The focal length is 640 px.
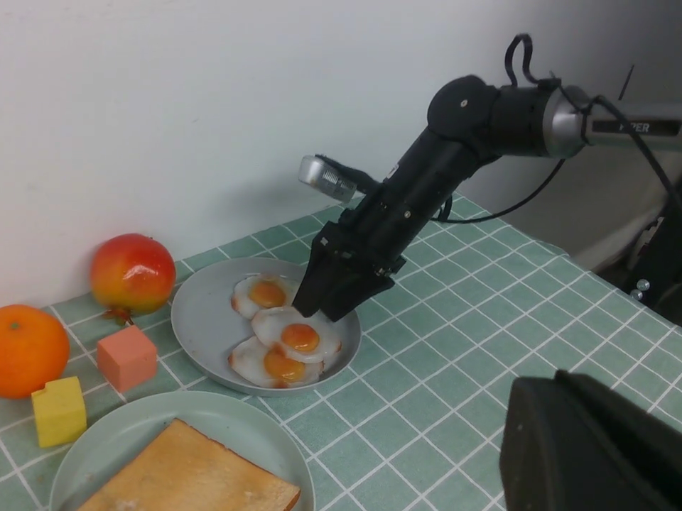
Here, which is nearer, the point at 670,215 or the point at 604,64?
the point at 670,215

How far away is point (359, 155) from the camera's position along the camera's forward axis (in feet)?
2.679

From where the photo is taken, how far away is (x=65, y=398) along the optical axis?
1.553 feet

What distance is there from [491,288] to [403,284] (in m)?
0.107

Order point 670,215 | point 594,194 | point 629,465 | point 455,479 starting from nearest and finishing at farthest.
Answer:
point 629,465 → point 455,479 → point 670,215 → point 594,194

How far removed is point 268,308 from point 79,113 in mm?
263

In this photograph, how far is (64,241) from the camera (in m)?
0.562

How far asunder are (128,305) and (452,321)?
0.350 metres

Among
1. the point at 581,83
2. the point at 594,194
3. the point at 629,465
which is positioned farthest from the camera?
the point at 594,194

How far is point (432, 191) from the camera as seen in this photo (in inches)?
21.46

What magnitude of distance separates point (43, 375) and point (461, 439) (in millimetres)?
358

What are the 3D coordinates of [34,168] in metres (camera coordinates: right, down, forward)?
(-0.245, -0.070, 0.502)

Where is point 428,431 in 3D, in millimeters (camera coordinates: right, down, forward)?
(78, 158, 579)

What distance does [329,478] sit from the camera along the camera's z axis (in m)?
0.511

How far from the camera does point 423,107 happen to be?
0.864 m

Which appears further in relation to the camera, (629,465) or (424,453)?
(424,453)

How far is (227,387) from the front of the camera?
565 mm

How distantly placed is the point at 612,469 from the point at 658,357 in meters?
0.719

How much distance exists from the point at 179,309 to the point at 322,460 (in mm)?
209

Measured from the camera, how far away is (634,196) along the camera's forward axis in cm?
189.8

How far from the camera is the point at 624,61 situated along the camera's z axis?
1.277m

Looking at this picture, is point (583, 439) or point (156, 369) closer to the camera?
point (583, 439)

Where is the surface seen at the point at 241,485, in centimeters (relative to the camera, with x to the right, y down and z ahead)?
(-7.0, 16.1, 44.5)
